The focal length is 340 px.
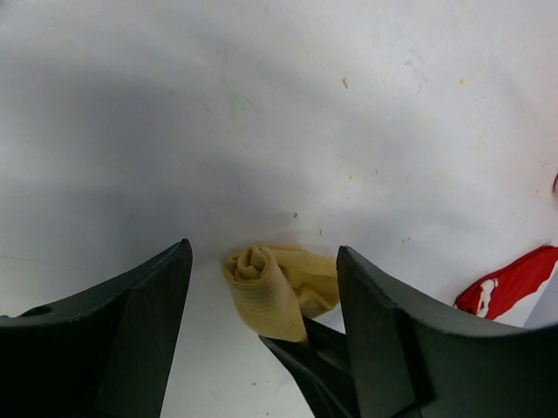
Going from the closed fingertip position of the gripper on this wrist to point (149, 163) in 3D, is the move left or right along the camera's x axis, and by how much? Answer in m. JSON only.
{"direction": "left", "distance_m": 0.047}

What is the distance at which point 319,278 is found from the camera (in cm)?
19.5

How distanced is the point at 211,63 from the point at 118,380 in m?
0.117

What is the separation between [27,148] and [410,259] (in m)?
0.267

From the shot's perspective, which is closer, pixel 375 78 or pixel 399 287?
pixel 399 287

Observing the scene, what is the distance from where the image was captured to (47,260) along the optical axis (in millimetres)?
133

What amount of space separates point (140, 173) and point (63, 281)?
0.055m

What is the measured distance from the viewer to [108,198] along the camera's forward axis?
137 millimetres

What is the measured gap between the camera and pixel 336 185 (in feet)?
0.670

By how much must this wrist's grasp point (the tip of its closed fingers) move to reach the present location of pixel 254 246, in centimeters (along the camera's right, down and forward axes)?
(-0.7, 0.1, 3.5)

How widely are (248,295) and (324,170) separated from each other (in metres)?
0.082

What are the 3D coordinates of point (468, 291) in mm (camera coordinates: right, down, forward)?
(211, 89, 374)

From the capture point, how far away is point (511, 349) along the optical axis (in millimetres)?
43

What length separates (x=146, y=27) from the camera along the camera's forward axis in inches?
4.79

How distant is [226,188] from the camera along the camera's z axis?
0.165 metres

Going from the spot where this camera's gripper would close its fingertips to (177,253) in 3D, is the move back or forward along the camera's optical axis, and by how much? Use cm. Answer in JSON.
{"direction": "back", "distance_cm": 2.1}

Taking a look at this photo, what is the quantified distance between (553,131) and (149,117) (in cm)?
39.4

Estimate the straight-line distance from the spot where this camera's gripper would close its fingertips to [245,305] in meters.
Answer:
0.036

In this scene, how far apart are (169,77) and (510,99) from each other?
0.276 metres

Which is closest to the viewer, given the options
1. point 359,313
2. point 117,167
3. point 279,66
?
point 359,313

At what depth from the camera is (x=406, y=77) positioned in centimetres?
20.2

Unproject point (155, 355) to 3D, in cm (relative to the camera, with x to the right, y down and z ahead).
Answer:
(-3.9, 4.6, 10.7)

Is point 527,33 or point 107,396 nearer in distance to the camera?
point 107,396

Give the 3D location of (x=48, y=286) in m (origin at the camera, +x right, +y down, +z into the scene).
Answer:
(-0.093, 0.031, 0.137)

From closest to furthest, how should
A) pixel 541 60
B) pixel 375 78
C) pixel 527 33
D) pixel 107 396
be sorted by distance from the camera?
pixel 107 396 → pixel 375 78 → pixel 527 33 → pixel 541 60

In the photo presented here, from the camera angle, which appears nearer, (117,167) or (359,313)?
(359,313)

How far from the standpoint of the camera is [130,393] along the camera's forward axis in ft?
0.294
